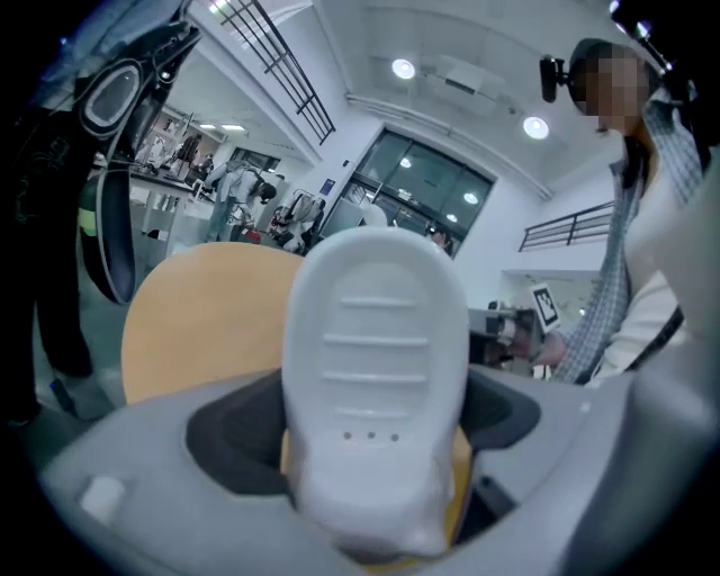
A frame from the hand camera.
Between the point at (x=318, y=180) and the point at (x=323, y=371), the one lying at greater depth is the point at (x=318, y=180).
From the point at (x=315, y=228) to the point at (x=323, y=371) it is 12.0 feet.
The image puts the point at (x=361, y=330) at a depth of 0.5 feet.
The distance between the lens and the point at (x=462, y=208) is 9.8 feet.
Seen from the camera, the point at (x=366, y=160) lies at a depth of 10.7 feet.
